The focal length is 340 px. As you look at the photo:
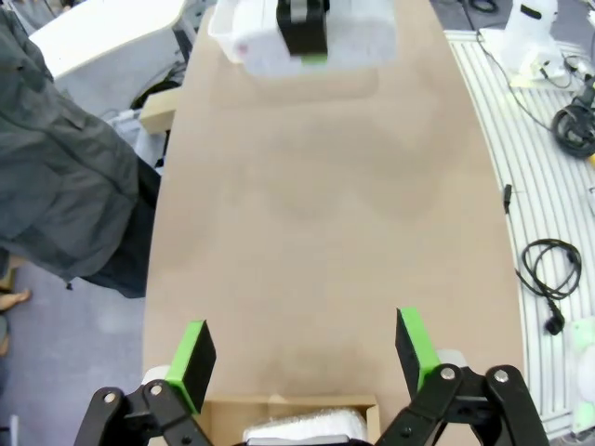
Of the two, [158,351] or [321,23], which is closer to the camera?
[321,23]

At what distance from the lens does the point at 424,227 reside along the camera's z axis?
0.49 meters

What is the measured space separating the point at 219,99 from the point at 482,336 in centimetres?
63.8

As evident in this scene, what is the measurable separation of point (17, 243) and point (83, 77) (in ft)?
8.47

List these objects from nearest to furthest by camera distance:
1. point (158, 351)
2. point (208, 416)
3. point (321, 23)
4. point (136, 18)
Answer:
point (321, 23) → point (208, 416) → point (158, 351) → point (136, 18)

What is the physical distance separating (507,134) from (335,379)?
655mm

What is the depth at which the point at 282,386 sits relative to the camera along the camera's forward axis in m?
0.45

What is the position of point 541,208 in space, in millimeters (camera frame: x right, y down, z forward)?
(519, -43, 596)

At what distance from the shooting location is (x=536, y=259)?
55.6 cm

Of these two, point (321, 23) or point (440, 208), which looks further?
point (440, 208)

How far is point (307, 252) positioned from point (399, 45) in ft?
1.59

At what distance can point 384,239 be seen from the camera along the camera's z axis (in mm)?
497

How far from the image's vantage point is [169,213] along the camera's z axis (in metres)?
0.57

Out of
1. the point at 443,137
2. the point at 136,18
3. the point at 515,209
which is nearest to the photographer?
the point at 443,137

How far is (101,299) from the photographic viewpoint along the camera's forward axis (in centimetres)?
159.6

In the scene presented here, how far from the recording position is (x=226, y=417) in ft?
1.44

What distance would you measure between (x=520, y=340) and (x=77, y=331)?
2.00 m

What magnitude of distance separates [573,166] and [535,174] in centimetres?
12.8

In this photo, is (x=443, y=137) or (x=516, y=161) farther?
(x=516, y=161)

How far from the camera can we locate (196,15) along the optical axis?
1.49m

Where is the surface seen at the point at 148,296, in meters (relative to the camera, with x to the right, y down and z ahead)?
(-0.257, 0.116, 0.526)

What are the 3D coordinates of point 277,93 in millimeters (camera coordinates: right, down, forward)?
(-44, -264, 625)

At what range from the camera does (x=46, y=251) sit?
54.3cm
